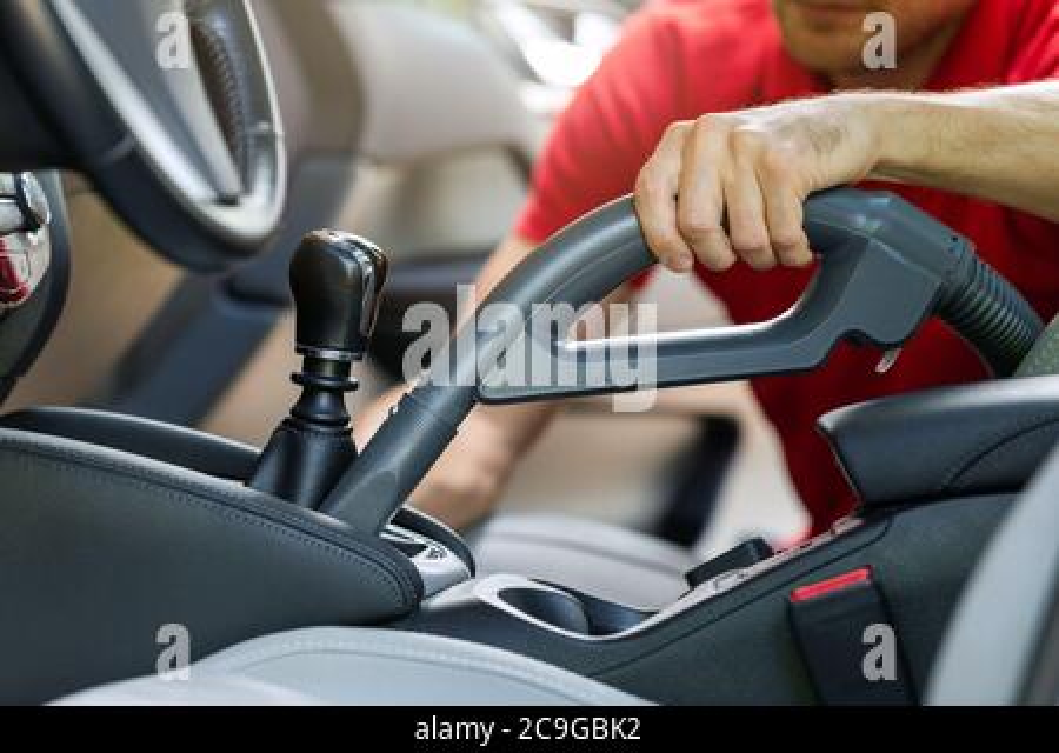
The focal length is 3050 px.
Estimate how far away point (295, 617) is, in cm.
186.1
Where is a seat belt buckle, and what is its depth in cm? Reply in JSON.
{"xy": [850, 641], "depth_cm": 179.4}
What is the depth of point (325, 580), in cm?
185.8
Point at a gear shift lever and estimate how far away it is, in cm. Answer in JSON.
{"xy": [325, 368], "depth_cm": 193.4}
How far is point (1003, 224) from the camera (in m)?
2.343
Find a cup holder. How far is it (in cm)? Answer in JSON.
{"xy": [570, 610], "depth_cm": 196.7}
